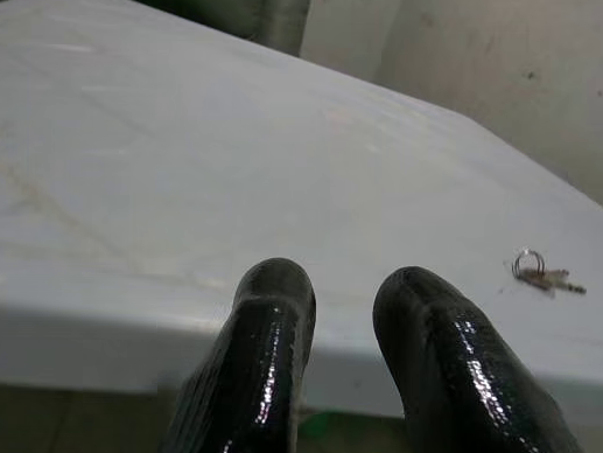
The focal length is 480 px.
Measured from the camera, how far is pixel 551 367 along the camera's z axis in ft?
0.802

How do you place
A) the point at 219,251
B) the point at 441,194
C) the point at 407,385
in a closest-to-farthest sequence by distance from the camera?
the point at 407,385
the point at 219,251
the point at 441,194

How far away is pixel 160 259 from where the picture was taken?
0.718 ft

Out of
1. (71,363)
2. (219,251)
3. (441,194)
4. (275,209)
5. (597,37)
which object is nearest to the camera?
(71,363)

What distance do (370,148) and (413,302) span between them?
1.459ft

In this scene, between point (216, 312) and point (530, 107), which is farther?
point (530, 107)

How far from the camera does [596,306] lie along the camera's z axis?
33.3cm

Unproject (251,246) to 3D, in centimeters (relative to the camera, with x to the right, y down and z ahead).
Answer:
(-2.6, 1.1, 25.4)

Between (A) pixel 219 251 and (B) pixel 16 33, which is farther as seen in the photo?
(B) pixel 16 33

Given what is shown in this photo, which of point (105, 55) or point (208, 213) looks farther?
point (105, 55)

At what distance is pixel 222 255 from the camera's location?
23.8 centimetres

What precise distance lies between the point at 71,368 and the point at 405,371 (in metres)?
0.147

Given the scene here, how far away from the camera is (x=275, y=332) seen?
0.068m

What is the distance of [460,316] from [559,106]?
1.021 m

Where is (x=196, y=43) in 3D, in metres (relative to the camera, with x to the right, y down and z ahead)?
(-0.156, -0.272, 0.718)

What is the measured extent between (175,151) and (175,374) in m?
0.186

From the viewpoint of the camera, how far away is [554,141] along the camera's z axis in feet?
3.035

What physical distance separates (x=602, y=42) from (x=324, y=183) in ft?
2.644

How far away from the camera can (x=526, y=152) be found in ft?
3.215

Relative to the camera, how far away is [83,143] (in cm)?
29.7

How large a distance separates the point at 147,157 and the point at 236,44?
0.554 meters

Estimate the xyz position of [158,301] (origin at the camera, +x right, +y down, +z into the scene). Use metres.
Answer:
(-0.058, 0.031, 0.193)

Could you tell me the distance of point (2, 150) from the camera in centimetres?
25.7
